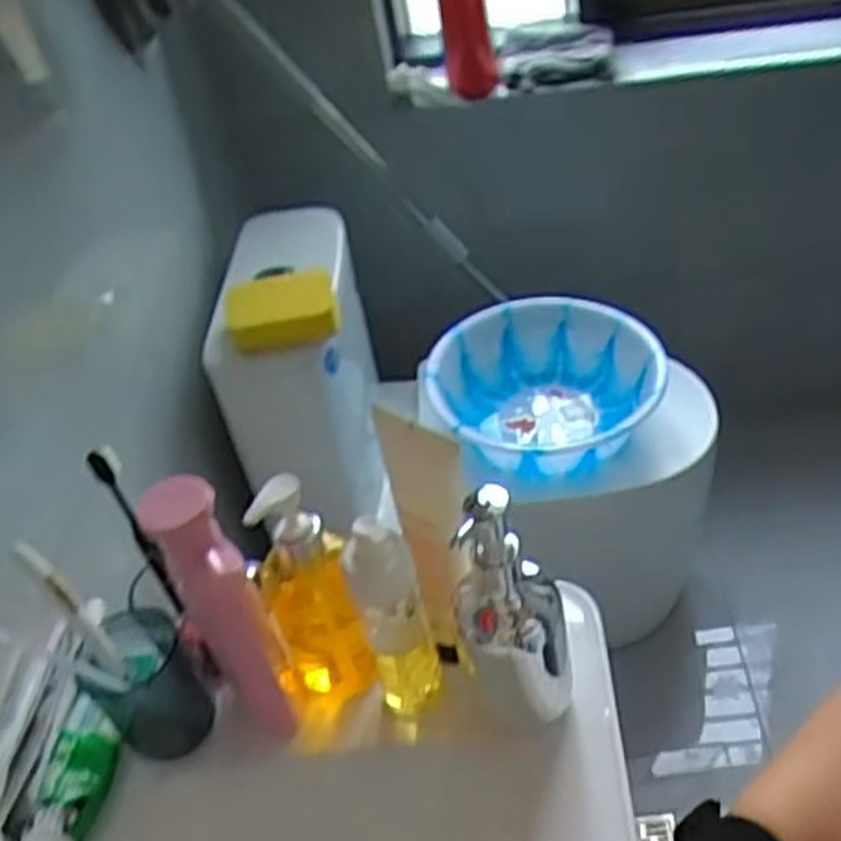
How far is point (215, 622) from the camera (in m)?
0.627
